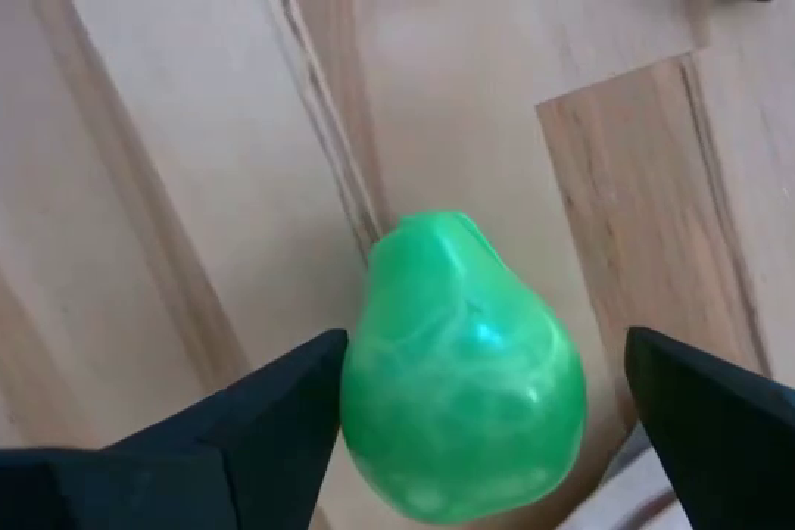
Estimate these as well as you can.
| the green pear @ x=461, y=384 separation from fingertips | 3 cm. |
